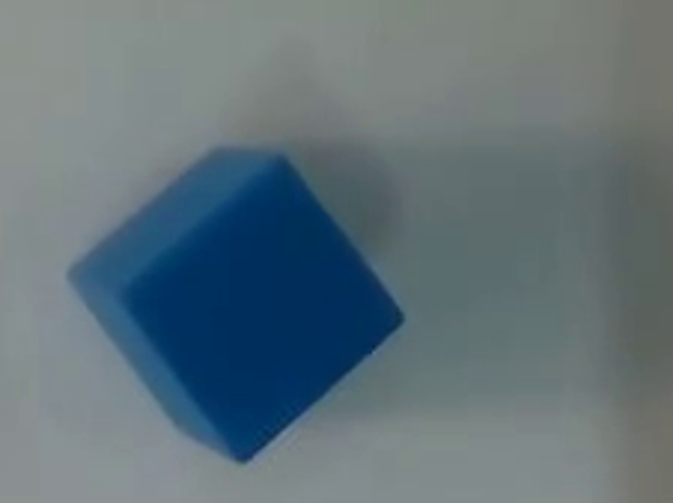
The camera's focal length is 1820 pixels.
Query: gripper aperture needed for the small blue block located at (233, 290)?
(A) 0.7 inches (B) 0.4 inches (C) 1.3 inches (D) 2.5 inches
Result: (C)
